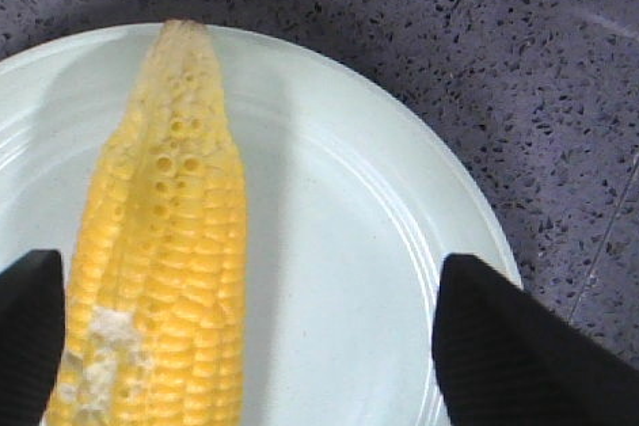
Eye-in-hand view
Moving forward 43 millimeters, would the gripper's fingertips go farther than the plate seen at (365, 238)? no
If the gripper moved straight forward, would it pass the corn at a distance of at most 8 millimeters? no
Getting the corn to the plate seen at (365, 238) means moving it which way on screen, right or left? right
